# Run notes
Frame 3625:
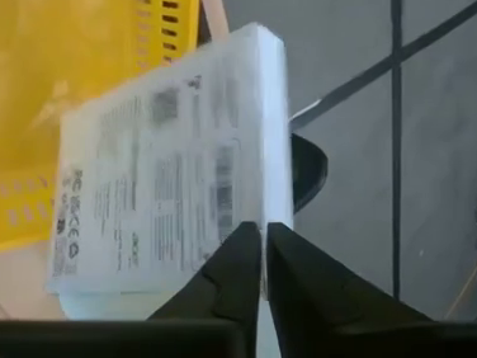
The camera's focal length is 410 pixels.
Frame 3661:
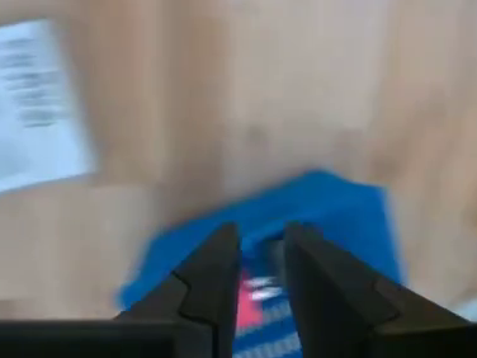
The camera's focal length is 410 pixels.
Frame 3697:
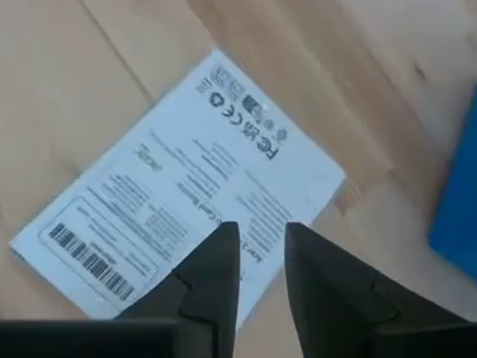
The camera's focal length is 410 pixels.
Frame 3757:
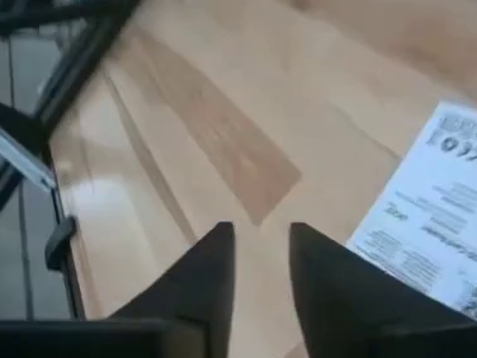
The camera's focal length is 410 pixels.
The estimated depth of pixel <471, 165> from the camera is 7.3 inches.
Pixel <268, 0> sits 14.0 inches from the camera.
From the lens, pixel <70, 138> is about 21.3 inches away.
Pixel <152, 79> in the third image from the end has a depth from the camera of 8.9 inches.
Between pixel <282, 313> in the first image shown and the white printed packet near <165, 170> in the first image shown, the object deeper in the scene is the white printed packet near <165, 170> in the first image shown.
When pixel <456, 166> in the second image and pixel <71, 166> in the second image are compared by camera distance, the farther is pixel <456, 166> in the second image.
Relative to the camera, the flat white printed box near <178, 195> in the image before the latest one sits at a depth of 6.2 inches.
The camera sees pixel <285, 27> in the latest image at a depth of 12.9 inches.
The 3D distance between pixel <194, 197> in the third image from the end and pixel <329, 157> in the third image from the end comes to 3.6 inches.
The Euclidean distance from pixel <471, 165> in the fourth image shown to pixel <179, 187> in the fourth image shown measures 8.7 inches.
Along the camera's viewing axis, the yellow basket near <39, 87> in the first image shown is 8.8 inches out.
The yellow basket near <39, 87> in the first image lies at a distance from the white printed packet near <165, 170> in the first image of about 5.0 inches.
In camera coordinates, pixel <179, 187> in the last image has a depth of 13.6 inches.
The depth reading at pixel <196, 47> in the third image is 7.6 inches.
